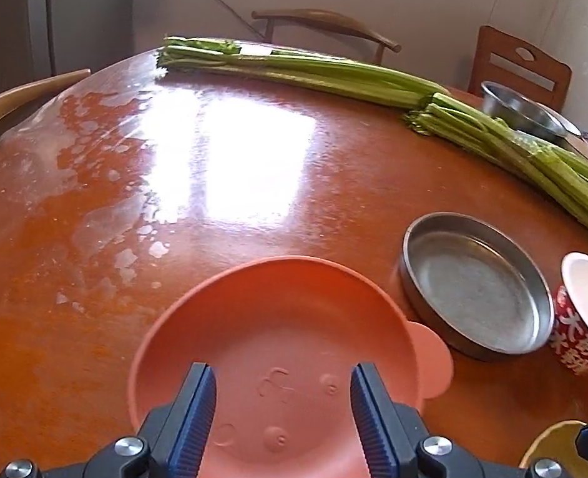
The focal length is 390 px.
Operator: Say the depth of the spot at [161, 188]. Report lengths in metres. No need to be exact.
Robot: 0.30 metres
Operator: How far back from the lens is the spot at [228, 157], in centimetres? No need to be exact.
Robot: 35 centimetres
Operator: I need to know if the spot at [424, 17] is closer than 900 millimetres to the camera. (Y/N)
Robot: N
